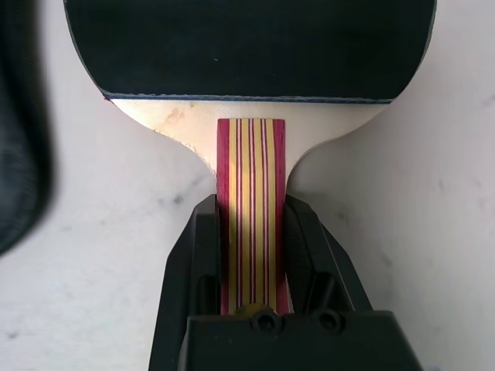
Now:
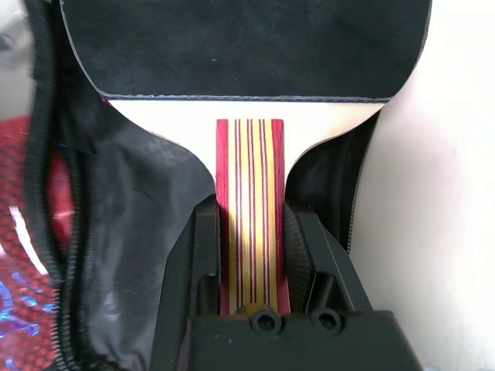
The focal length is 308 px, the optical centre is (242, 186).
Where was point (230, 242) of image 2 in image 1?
moved
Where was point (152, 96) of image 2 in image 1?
moved
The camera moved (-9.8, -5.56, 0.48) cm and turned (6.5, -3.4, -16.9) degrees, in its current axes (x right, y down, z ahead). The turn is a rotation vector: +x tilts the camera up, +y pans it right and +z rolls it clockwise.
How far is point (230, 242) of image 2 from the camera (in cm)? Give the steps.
In image 1: it moved, so can't triangulate
Depth by eye ≈ 11.6 cm
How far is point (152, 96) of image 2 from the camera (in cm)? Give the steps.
In image 1: it moved, so can't triangulate
Depth by eye ≈ 12.3 cm
